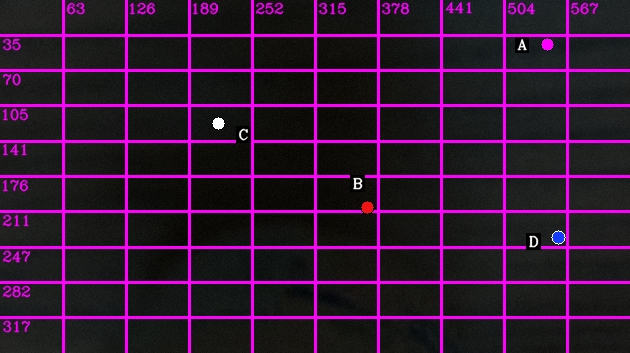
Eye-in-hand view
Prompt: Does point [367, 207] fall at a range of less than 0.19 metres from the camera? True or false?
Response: True.

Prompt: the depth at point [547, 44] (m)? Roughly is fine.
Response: Somewhere near 0.13 metres.

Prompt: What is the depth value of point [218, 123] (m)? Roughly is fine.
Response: 0.13 metres.

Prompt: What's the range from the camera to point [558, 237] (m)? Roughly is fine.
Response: Roughly 0.13 metres.

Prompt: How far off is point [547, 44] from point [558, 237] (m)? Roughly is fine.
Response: ~0.04 metres

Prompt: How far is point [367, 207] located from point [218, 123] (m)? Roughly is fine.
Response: That's roughly 0.03 metres.

